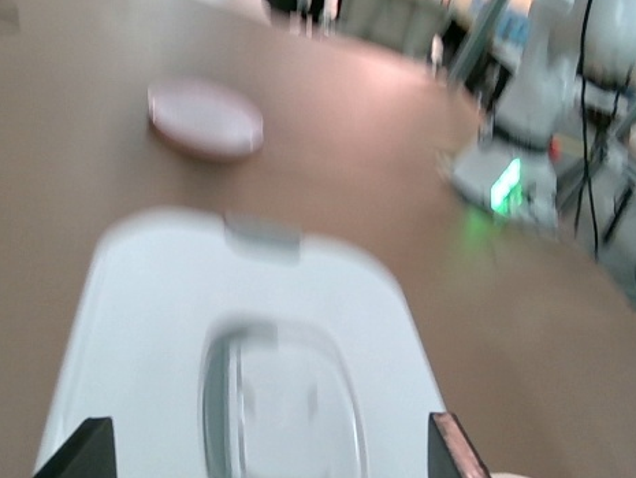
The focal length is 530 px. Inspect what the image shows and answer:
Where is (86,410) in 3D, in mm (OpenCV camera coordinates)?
(-119, 88, 271)

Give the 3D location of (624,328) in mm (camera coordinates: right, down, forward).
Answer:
(489, 142, 854)

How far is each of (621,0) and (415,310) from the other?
0.559m

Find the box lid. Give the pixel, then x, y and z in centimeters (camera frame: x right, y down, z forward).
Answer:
[141,302], at (-11.1, 4.0, 33.3)

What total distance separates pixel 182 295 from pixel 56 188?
0.361 m

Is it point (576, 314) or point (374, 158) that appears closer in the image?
point (576, 314)

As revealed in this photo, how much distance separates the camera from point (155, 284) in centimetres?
34.9

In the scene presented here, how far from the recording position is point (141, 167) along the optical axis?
0.714 m

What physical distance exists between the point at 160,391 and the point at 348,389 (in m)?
0.118

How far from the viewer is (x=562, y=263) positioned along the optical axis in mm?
952

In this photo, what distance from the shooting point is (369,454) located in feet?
1.028

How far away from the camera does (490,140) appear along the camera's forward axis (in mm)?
1033

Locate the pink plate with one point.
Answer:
(205, 117)

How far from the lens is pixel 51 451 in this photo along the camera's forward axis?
25.2cm

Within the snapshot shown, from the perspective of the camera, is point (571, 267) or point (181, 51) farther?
point (181, 51)

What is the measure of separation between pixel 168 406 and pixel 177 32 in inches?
41.51

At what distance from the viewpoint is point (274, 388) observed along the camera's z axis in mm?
323

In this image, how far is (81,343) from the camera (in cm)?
29.9

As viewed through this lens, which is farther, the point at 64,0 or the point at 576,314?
the point at 64,0
